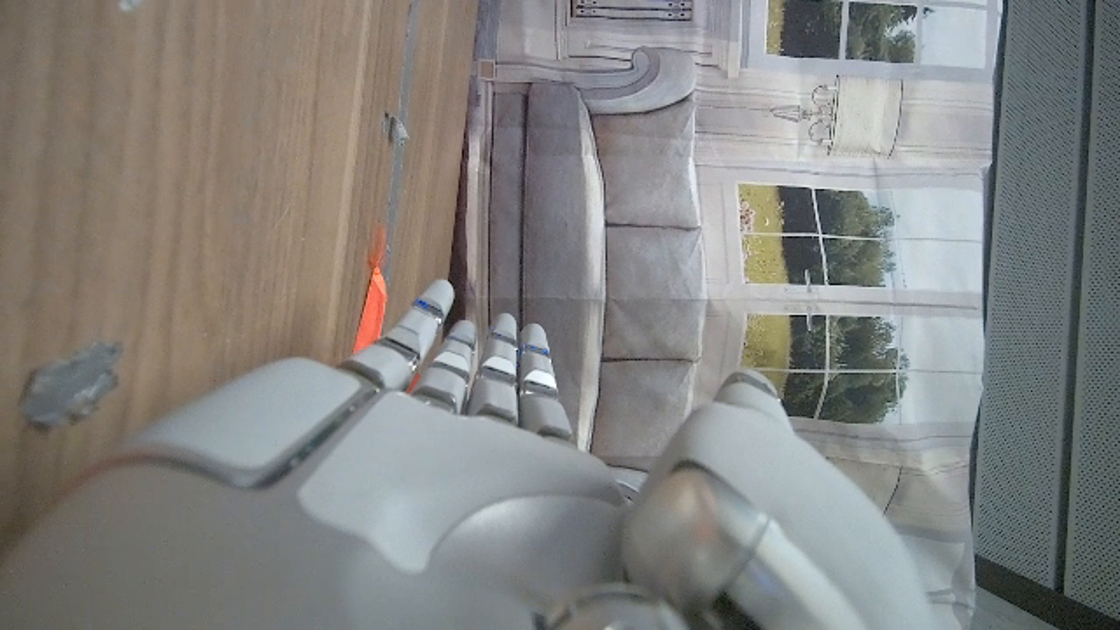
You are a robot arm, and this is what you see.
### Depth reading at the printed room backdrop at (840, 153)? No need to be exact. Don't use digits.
Sixty-three centimetres

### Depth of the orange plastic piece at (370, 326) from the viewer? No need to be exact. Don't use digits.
Twenty-nine centimetres

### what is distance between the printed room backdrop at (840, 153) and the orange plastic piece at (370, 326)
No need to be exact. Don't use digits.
Seventy-three centimetres

